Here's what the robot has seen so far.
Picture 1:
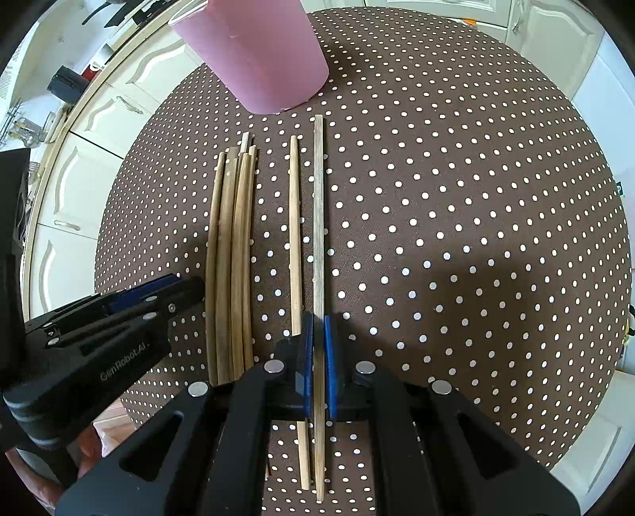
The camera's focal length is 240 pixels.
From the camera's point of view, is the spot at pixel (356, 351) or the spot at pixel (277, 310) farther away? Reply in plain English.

That would be the spot at pixel (277, 310).

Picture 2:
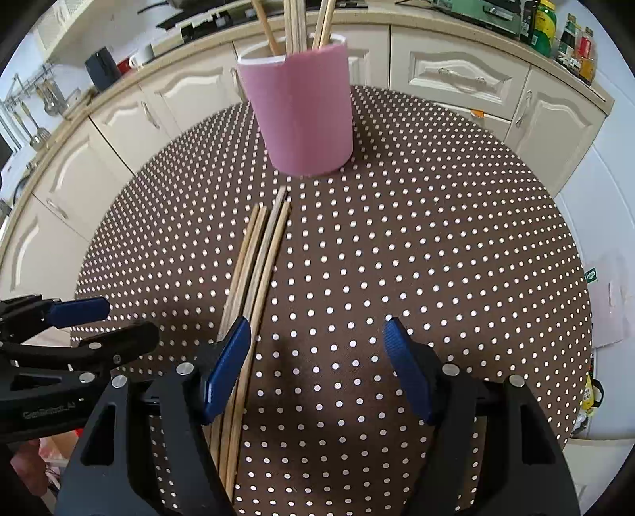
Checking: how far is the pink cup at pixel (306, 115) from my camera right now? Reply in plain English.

Depth: 14.6 cm.

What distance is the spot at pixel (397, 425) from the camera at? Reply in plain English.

Roughly 10.9 cm.

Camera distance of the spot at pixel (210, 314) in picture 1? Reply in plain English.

About 14.2 cm.

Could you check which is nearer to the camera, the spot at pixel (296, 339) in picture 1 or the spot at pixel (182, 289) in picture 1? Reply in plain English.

I'd say the spot at pixel (296, 339) in picture 1.

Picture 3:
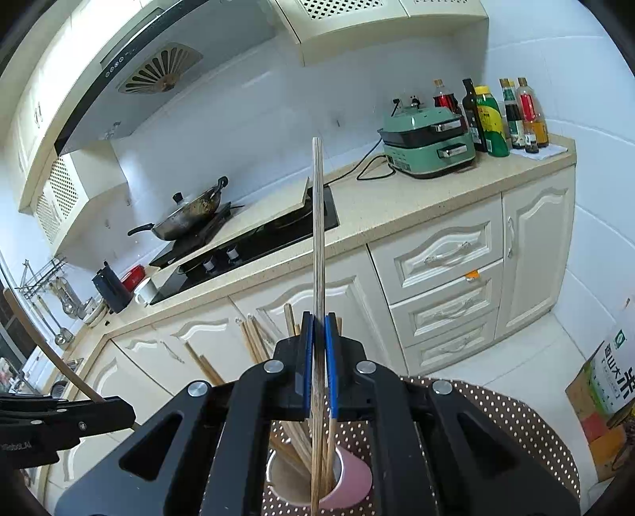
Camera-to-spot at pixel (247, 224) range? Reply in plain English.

The spot at pixel (247, 224) sits about 69.3 cm away.

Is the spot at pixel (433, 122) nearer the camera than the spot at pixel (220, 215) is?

Yes

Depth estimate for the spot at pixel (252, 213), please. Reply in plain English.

It's 79.2 cm away.

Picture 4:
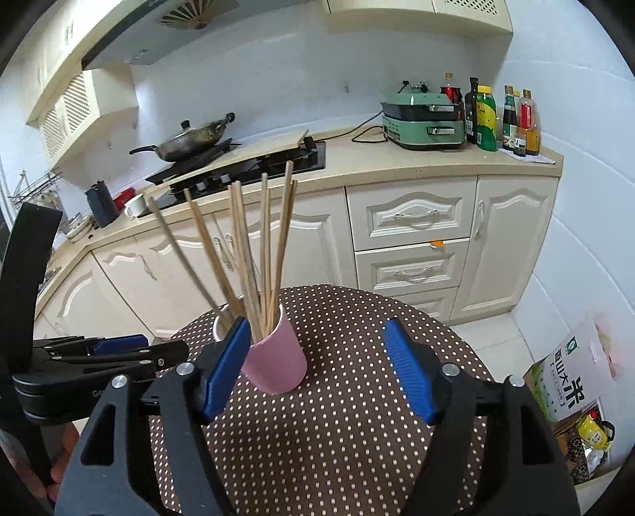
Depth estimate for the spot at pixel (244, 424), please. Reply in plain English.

Maybe 23.5 cm.

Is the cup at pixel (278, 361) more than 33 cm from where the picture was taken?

No

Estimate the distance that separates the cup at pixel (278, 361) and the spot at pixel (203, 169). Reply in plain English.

Approximately 70.8 cm.

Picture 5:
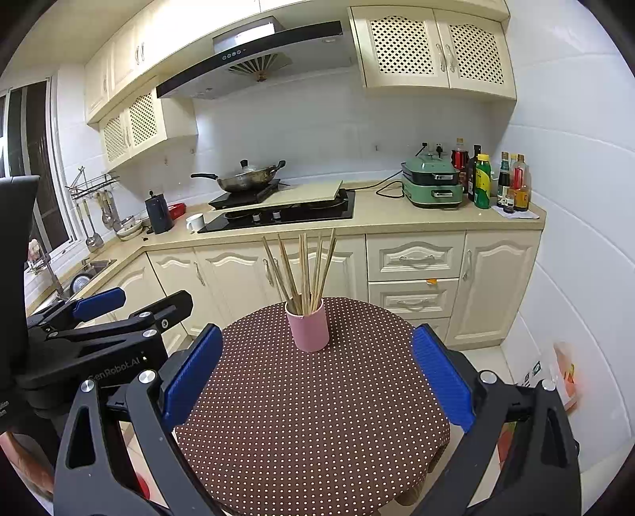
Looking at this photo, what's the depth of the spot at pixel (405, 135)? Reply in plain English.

I'd say 113.1 cm.

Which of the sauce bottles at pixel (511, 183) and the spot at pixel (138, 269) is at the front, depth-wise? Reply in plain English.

It looks like the sauce bottles at pixel (511, 183) is nearer.

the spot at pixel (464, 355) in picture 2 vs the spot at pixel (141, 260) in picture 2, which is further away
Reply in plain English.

That would be the spot at pixel (141, 260) in picture 2.

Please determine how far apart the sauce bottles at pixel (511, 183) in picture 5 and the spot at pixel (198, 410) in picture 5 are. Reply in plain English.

roughly 132.0 cm

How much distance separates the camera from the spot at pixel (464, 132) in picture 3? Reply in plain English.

That's 51.4 cm.

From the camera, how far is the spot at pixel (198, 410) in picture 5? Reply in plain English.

Approximately 37.7 cm.

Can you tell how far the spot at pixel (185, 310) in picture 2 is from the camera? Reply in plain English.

About 15.8 cm from the camera.

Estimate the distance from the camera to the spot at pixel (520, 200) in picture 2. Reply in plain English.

It's 16.2 cm away.

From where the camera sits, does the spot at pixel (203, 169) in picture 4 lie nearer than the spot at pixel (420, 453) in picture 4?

No

